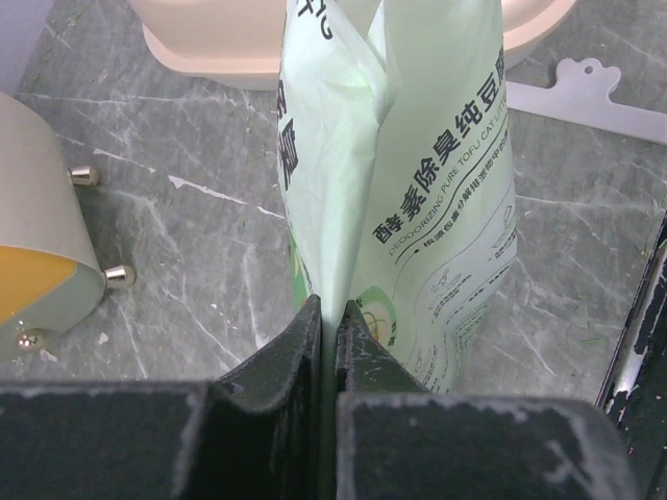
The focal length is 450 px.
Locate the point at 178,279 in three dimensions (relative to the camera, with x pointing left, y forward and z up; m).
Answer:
(0.151, 0.448, -0.029)

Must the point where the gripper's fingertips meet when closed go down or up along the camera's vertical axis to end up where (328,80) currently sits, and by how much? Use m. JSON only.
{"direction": "up", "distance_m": 0.068}

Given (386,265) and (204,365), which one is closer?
(386,265)

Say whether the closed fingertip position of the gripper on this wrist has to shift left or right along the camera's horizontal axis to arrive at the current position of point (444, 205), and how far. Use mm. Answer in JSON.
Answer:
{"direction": "right", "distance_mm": 43}

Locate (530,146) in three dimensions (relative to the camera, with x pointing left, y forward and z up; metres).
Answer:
(-0.157, 0.349, 0.082)

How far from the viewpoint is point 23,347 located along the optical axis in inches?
16.53

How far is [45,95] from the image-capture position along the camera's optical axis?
1.822 feet

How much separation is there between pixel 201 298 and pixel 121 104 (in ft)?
0.81

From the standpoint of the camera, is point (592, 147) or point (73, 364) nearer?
point (592, 147)

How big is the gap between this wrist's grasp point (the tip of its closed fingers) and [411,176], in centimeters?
5.2

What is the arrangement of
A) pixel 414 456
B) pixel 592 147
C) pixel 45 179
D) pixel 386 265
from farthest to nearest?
pixel 45 179 → pixel 592 147 → pixel 386 265 → pixel 414 456

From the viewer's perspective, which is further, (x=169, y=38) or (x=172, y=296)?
(x=172, y=296)

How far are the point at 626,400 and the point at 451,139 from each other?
0.26 m

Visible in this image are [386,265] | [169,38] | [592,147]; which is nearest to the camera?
[386,265]

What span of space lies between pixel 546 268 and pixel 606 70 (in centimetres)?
15.2

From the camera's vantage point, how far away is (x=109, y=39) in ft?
1.75

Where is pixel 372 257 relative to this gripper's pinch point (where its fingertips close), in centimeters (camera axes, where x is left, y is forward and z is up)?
(-1.3, 1.1, 1.6)

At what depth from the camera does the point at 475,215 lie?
0.635 feet

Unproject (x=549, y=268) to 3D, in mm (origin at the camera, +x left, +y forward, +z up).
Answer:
(-164, 332, -14)

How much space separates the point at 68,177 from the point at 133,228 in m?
0.08

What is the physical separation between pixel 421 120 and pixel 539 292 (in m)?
0.23

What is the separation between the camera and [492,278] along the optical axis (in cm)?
24.5

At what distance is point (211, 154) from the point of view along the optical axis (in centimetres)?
45.7

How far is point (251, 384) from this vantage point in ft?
0.26

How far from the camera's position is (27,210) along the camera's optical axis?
351 mm

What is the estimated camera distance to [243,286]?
1.383ft

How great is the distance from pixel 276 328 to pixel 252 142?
0.18m
